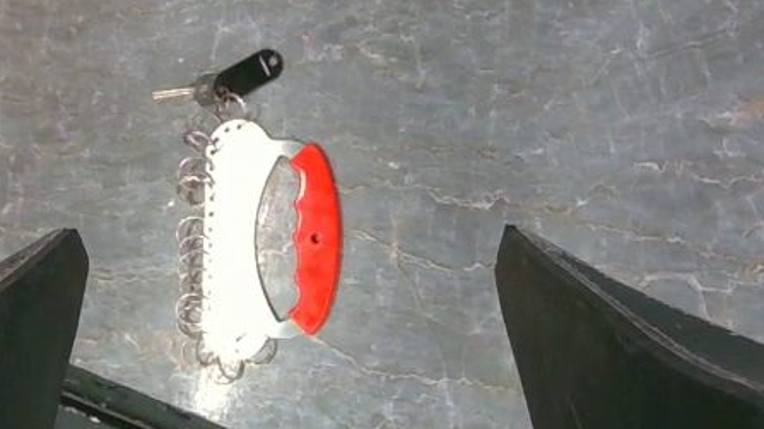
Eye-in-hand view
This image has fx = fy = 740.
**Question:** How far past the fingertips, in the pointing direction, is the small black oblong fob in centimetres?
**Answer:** about 27.0 cm

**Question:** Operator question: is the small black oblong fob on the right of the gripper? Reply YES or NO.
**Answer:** NO

